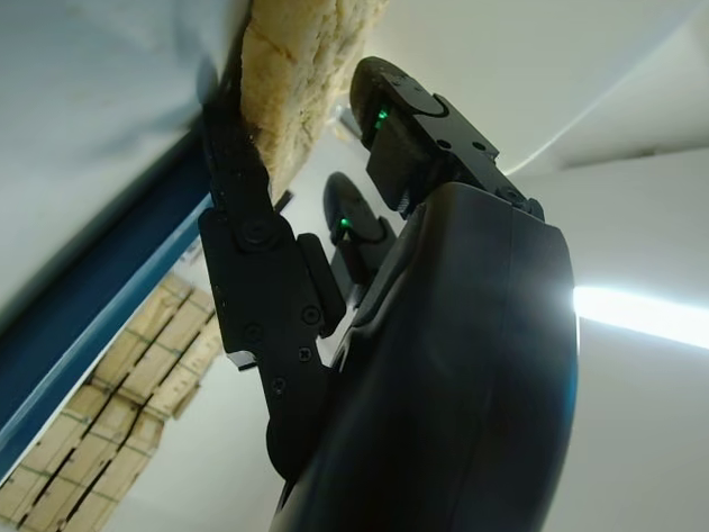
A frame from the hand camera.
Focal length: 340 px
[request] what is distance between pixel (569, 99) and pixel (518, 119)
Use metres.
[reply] 0.034
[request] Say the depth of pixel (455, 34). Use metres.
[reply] 0.210
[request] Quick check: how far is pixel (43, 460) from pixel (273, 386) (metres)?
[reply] 3.112
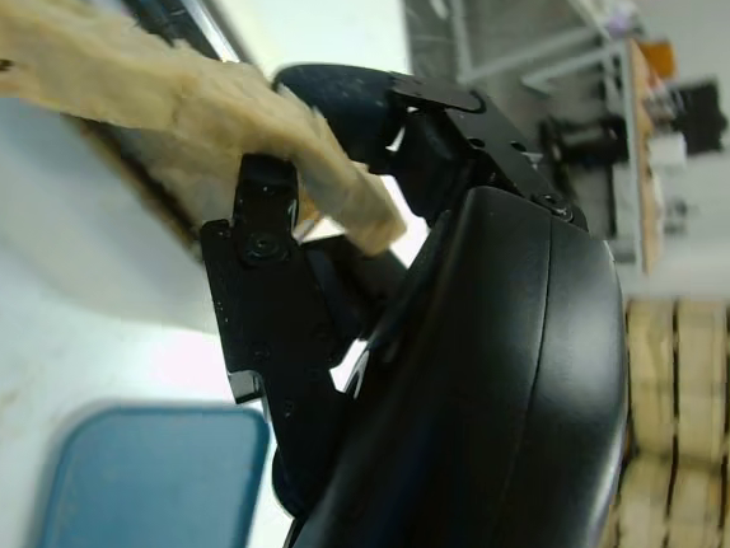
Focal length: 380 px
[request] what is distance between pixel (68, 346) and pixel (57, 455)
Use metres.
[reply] 0.072
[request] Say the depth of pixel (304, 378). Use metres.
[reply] 0.071
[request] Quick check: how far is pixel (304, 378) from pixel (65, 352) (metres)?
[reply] 0.267
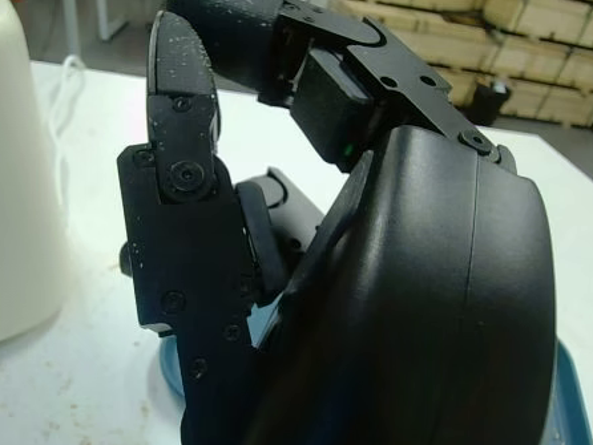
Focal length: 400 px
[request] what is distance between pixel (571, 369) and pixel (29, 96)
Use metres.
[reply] 0.354
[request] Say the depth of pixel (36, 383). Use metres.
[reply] 0.197
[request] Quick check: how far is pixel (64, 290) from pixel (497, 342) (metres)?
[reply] 0.229
